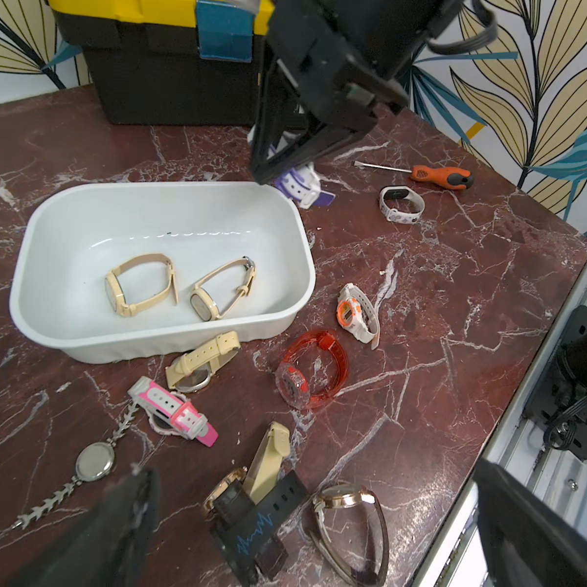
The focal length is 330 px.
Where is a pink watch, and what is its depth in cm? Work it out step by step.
Location: (165, 404)
Edge pixels: (135, 383), (216, 439)
Span in the image = √((216 - 135)² + (439 - 383)²) = 98 px
Physical span ≈ 8.0 cm
Depth = focal length · physical span / span in the image = 330 · 8.0 / 98 = 26.9 cm
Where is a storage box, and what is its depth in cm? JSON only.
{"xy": [158, 84], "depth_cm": 43.3}
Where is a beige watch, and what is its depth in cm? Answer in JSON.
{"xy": [123, 308], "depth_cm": 31.3}
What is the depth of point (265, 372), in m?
0.330
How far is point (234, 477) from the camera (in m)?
0.242
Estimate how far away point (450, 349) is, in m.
0.385
